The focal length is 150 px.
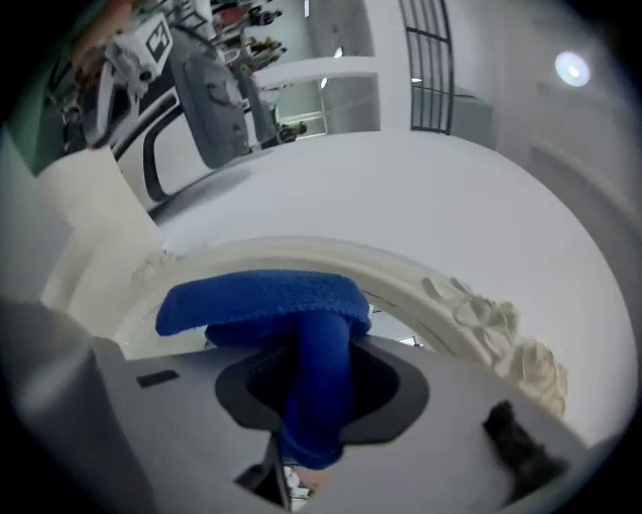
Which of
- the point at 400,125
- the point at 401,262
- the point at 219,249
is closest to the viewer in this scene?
the point at 401,262

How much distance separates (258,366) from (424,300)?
0.491ft

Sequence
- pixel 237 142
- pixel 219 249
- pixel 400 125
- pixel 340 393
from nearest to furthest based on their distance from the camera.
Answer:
1. pixel 340 393
2. pixel 219 249
3. pixel 237 142
4. pixel 400 125

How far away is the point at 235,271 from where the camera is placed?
0.227m

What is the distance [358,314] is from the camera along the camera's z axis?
8.5 cm

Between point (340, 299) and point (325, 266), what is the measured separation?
0.101 meters

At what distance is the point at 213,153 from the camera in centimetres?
46.2

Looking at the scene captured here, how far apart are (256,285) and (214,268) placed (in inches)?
7.56

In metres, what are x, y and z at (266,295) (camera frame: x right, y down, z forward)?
(-0.031, 0.022, 0.083)

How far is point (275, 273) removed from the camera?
3.72 inches

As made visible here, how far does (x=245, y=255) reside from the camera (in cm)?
21.5

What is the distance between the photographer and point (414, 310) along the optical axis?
138 mm

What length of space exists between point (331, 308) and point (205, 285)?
0.082 m

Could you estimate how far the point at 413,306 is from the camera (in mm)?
138

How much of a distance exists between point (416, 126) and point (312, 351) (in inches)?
113.04

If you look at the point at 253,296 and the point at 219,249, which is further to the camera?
the point at 219,249

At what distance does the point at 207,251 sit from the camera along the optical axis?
0.786 feet

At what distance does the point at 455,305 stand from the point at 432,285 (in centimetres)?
3.1

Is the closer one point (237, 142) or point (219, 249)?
point (219, 249)

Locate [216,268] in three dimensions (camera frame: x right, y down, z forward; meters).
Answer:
(-0.171, 0.018, 0.222)

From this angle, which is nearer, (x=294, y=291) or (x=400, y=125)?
(x=294, y=291)

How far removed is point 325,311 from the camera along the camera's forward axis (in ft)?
0.269

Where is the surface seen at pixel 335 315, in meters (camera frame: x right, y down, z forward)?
(0.008, 0.033, 0.082)
